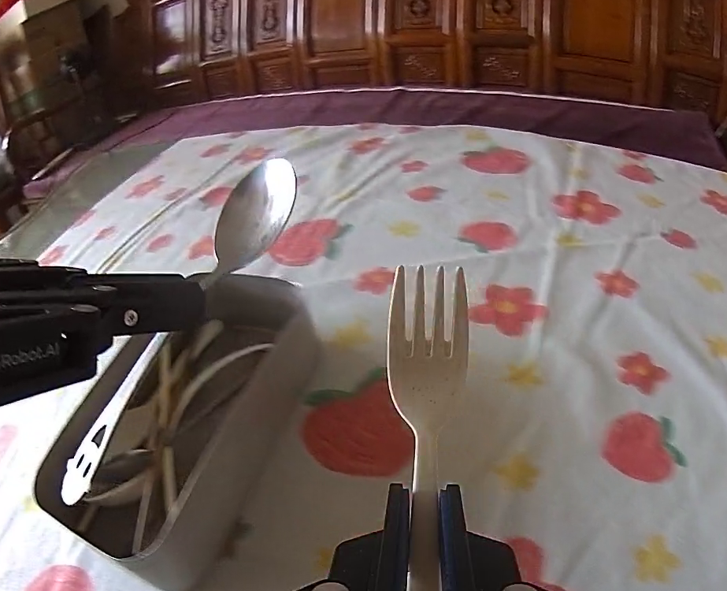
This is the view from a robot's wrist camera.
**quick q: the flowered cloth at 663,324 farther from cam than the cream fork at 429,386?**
Yes.

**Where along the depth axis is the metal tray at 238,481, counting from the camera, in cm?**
25.5 cm.

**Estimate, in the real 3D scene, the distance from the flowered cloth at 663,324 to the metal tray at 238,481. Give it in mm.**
314 mm.

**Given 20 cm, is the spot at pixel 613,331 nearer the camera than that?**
No.

